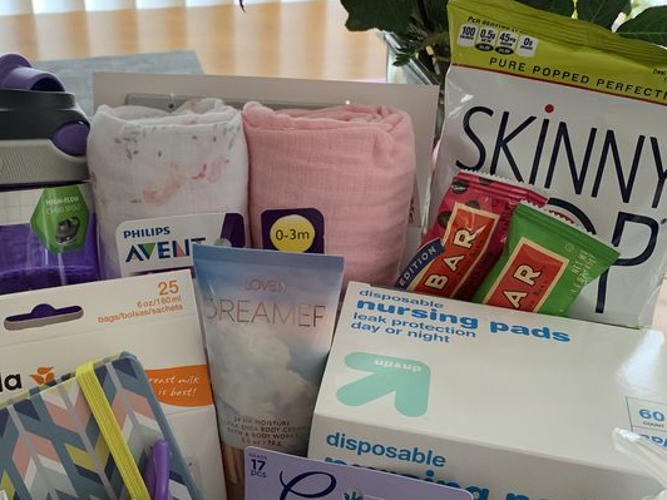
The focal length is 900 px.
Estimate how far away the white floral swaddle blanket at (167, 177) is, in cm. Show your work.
Edge pixels: (145, 106), (145, 273)
Actual size ≈ 9.2 cm
Size in the image = 273 − 106 = 167 px
Depth = focal length × actual size ÷ size in the image = 900 × 9.2 ÷ 167 = 49.6 cm
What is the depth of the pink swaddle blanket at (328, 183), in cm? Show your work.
Edge pixels: (347, 105), (347, 282)
Actual size ≈ 10.1 cm
Size in the image = 282 − 105 = 177 px
Depth = focal length × actual size ÷ size in the image = 900 × 10.1 ÷ 177 = 51.4 cm
